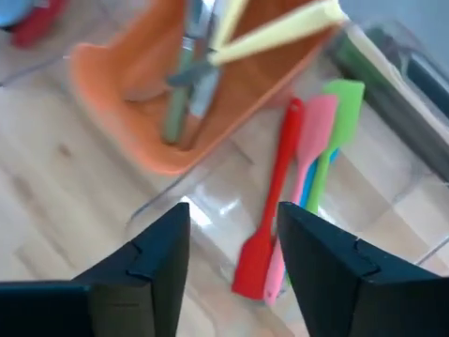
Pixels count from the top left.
Pushing the green spoon located at (347,89) from its right side in the image, would it travel toward the middle or the edge of the photo? -> The middle.
Which direction of camera yaw, left or right, would bring the pink spoon located at (321,105) closer to the middle of the image? -> Right.
If the camera pans left, will the pink spoon located at (321,105) drift toward the middle of the frame? -> No.
Should someone push the green spoon located at (347,89) leftward, as the camera sees it, to bring it within the gripper's reach? -> Yes.
